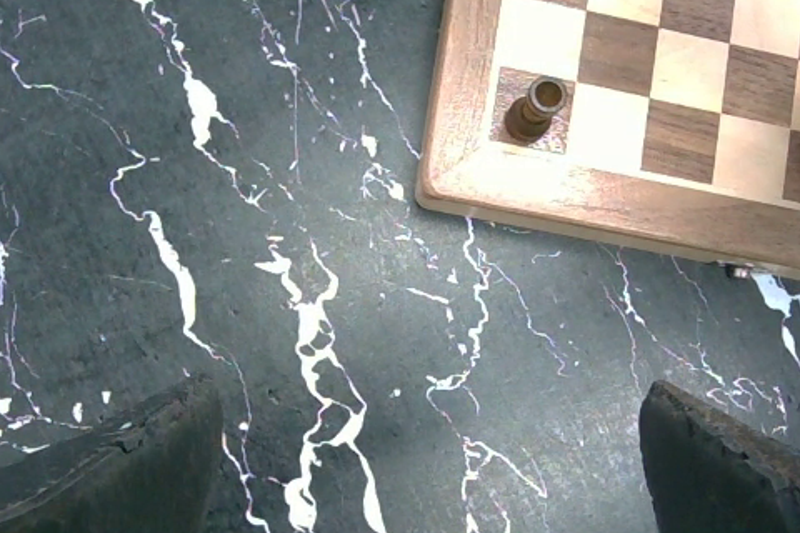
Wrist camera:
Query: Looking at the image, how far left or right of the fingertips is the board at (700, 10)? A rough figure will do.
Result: right: 11 cm
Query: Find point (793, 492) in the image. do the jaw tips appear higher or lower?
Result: higher
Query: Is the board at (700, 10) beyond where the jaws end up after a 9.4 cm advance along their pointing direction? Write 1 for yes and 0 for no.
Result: 1
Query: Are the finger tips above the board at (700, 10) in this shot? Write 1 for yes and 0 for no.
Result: 0
